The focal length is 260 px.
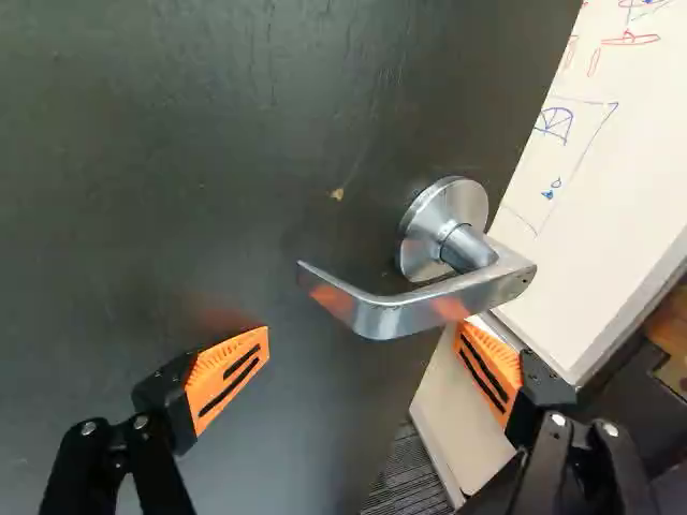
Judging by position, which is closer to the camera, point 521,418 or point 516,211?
point 521,418

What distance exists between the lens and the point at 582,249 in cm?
44.5

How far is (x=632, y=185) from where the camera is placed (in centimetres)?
37.9

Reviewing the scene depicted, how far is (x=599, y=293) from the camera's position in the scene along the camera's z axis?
1.395 feet

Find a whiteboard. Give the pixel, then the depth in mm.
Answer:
(601,160), 410 mm

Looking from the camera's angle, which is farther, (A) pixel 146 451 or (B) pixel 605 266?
(B) pixel 605 266

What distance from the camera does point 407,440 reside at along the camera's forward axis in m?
1.009

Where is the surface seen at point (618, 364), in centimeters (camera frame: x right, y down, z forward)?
(44.2, 15.6, 40.9)

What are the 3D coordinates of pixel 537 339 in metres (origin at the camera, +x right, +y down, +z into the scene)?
(0.384, 0.145, 0.526)

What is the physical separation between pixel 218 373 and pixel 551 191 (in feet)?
2.009

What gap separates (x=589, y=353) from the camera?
0.437m

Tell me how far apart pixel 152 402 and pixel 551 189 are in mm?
639

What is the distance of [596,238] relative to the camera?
1.396 ft

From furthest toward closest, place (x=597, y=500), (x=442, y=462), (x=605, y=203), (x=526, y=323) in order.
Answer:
(x=442, y=462) → (x=526, y=323) → (x=605, y=203) → (x=597, y=500)

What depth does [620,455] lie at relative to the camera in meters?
0.087

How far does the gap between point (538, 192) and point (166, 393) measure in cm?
64.2

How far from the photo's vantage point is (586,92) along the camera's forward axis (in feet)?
1.372

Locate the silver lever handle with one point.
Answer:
[400,313]

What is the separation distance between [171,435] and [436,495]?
3.672 ft
